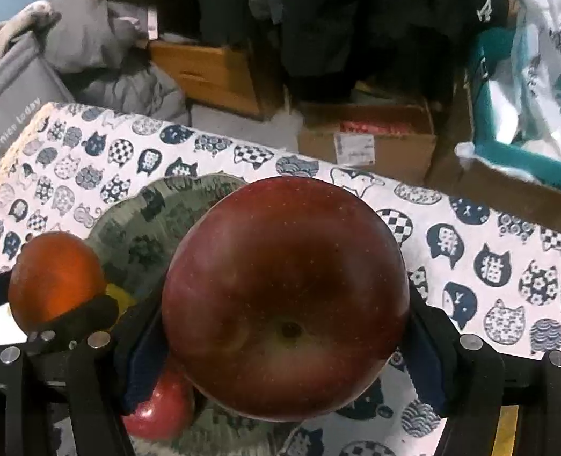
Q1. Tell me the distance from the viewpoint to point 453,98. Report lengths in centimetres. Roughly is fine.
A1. 49 centimetres

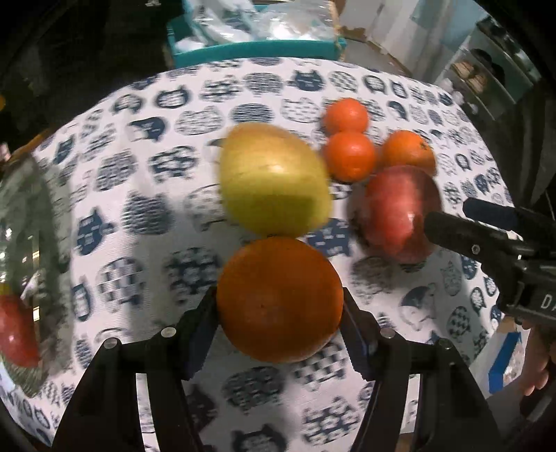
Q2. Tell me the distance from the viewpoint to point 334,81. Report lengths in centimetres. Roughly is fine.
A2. 20 centimetres

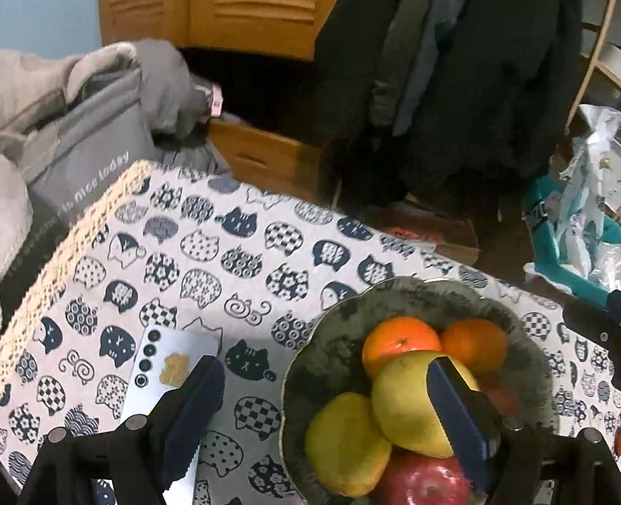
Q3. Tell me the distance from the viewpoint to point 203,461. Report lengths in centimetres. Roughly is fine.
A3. 20 centimetres

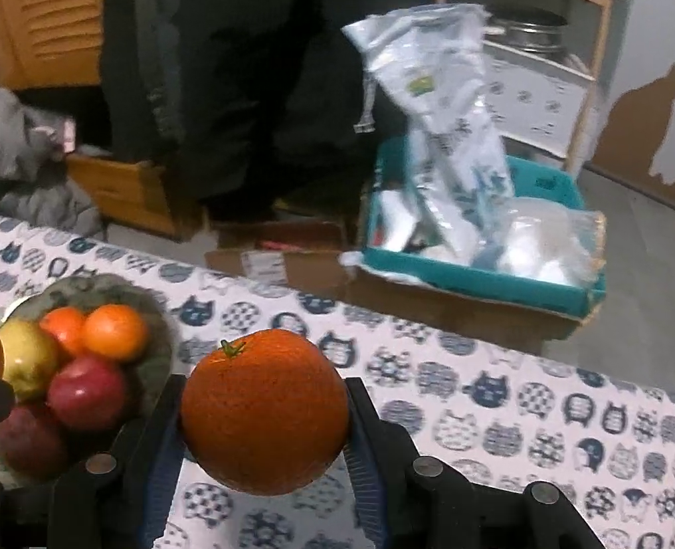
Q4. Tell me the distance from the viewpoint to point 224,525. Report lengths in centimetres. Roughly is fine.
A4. 25 centimetres

